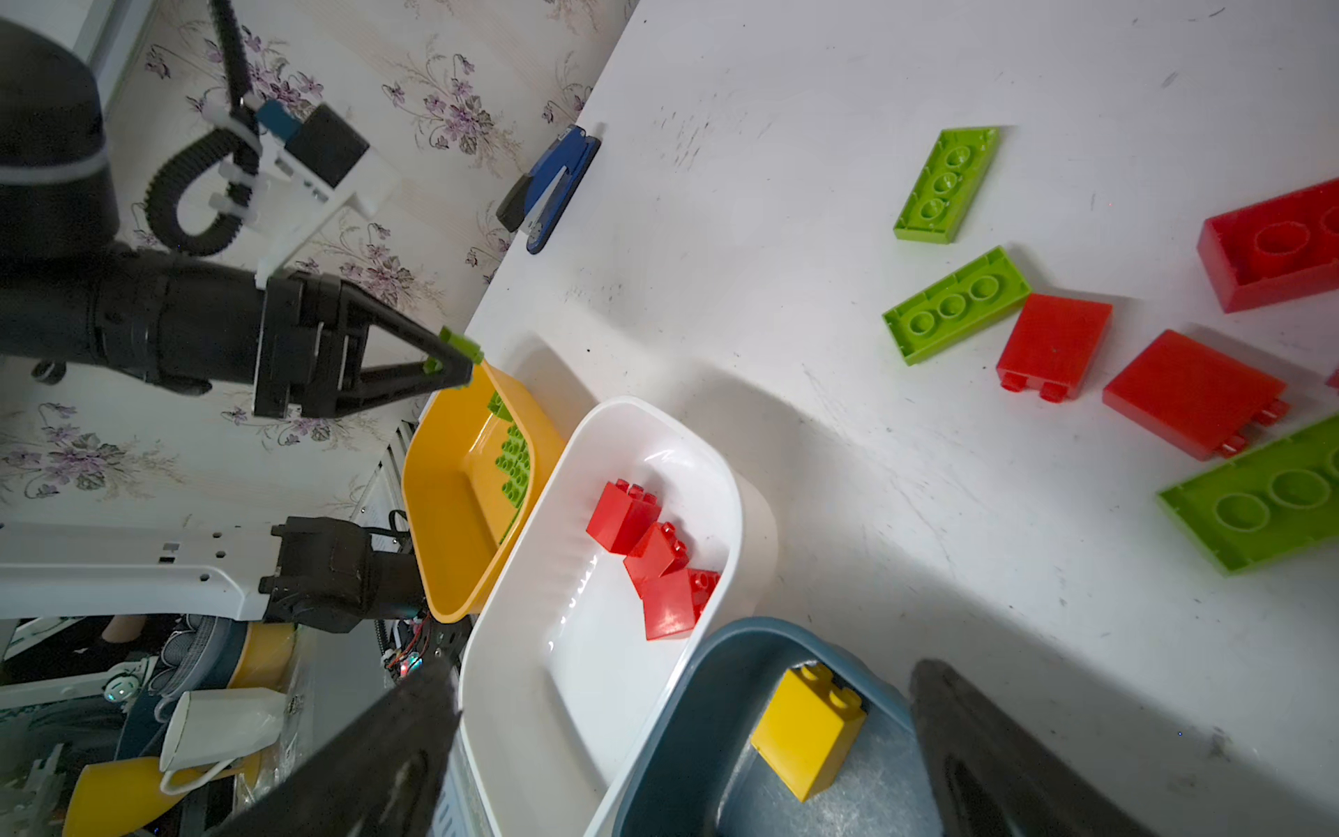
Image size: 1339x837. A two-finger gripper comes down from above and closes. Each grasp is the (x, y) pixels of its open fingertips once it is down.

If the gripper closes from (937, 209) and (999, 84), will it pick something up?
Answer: No

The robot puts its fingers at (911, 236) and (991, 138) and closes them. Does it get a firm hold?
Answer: No

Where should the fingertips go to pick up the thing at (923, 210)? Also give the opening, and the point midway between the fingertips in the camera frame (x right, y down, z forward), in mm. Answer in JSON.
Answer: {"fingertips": [[907, 186], [1001, 188]], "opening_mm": 53, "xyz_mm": [163, -126, 278]}

